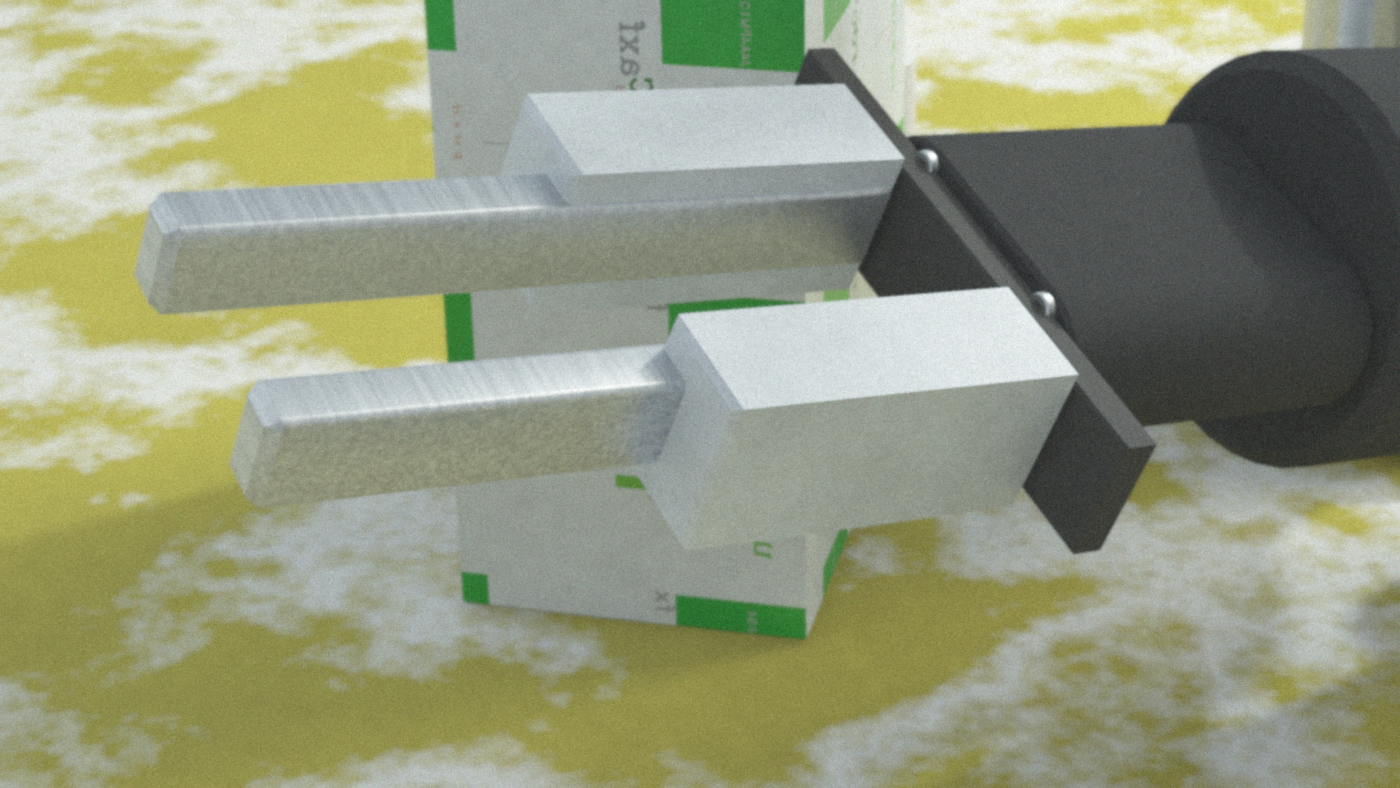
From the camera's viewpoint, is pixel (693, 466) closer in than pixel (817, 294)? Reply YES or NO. YES.
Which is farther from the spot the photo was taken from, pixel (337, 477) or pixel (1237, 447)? pixel (1237, 447)
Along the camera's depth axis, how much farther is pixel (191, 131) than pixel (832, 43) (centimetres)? 28.4
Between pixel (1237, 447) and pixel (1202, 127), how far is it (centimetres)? 5.3
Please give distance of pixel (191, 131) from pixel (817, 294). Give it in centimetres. 32.6
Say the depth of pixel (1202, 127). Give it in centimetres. 44.6
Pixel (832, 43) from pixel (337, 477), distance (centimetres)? 17.1
